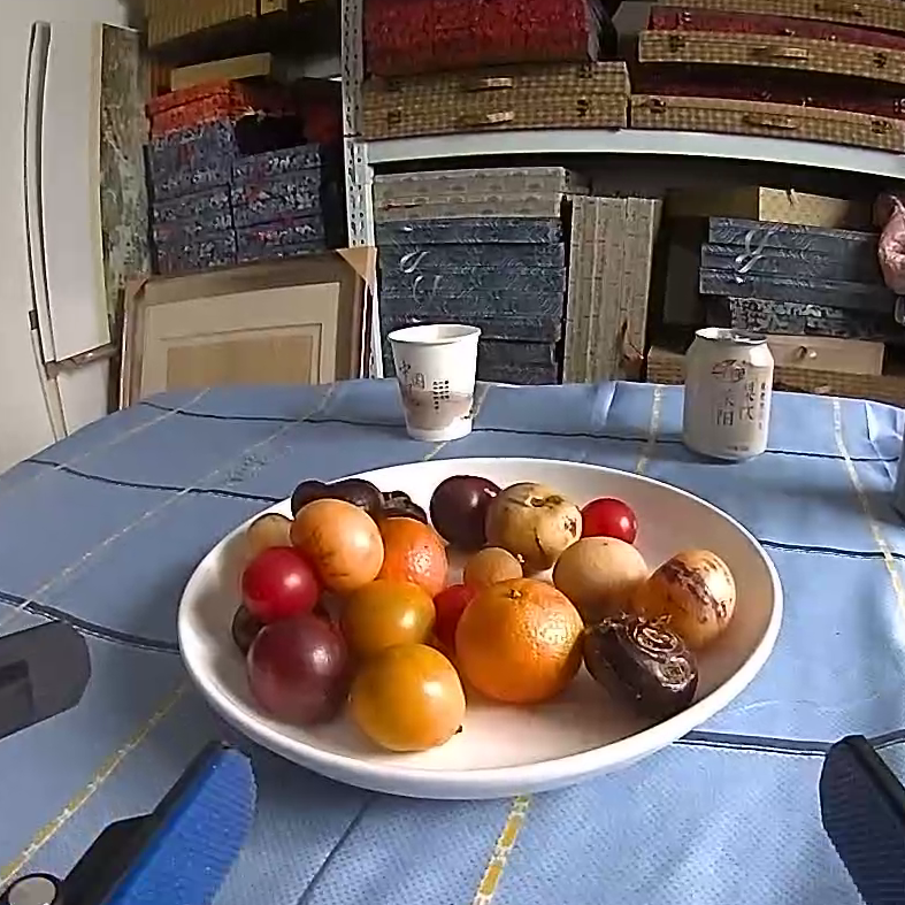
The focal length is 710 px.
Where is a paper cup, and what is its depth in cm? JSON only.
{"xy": [435, 355], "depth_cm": 52.2}
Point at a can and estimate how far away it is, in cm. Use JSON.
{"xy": [729, 366], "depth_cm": 47.4}
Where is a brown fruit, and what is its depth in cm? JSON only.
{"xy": [531, 522], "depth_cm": 33.1}
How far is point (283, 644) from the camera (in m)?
0.239
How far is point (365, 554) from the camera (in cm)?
26.8
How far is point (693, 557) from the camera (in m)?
0.275
